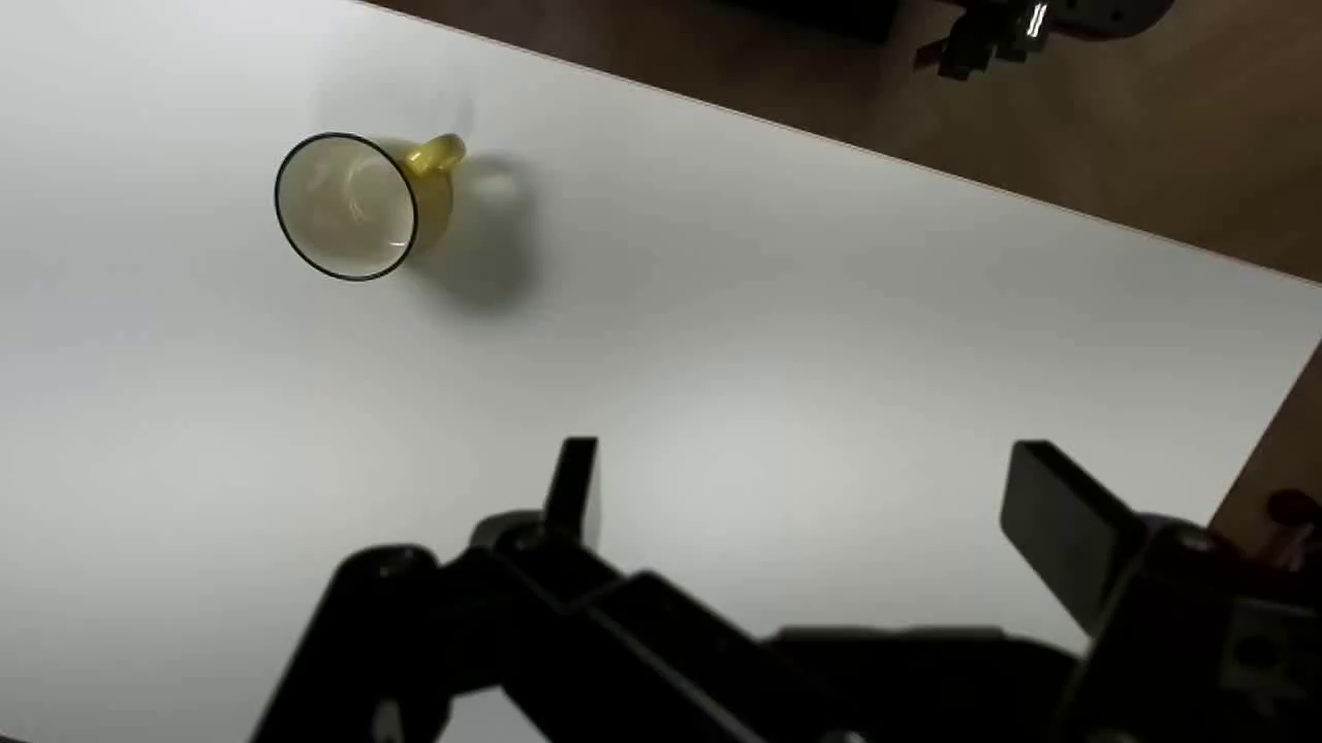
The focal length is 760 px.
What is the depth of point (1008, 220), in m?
0.565
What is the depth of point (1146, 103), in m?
1.215
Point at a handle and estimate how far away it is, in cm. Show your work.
Location: (438, 156)
Endpoints: (410, 170), (464, 143)
Apparent size = sqrt((464 - 410)**2 + (170 - 143)**2) = 60 px
True size ~ 4.3 cm
Distance from the camera = focal length * true size / apparent size = 760 * 4.3 / 60 = 54.5 cm
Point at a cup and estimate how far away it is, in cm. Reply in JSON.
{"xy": [365, 192], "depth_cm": 59.0}
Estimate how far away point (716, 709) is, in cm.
7.5
